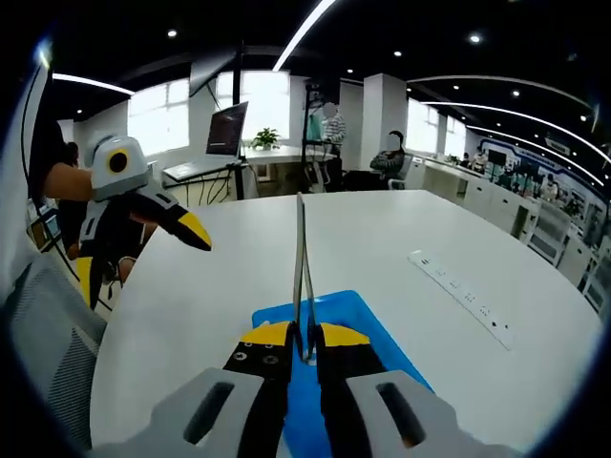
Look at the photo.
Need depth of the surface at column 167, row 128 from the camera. Approximately 308.2 cm
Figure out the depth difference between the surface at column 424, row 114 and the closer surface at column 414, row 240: Approximately 360.4 cm
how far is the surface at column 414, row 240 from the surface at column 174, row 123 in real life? Approximately 466.7 cm
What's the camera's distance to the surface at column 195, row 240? Approximately 18.1 cm
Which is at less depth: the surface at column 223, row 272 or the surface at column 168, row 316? The surface at column 168, row 316
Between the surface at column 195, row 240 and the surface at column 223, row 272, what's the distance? Approximately 15.8 cm
